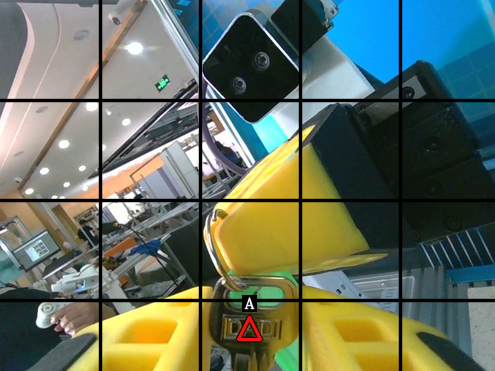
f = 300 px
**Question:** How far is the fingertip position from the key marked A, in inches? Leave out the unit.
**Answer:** 0.5

